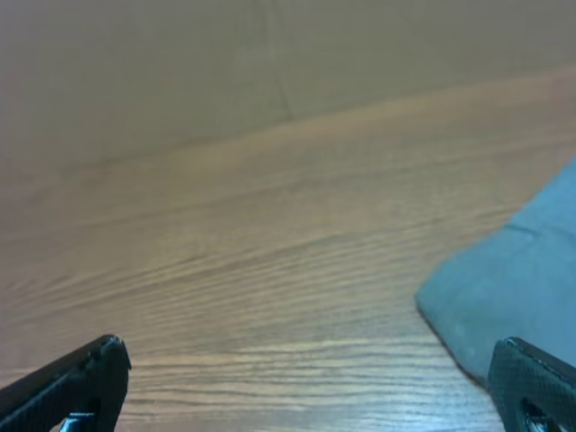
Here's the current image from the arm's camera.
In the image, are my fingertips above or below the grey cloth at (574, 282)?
below
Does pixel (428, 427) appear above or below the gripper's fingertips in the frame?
below
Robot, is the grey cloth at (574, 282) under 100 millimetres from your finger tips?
no
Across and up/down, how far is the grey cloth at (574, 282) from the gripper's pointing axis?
right by 211 millimetres / down by 106 millimetres
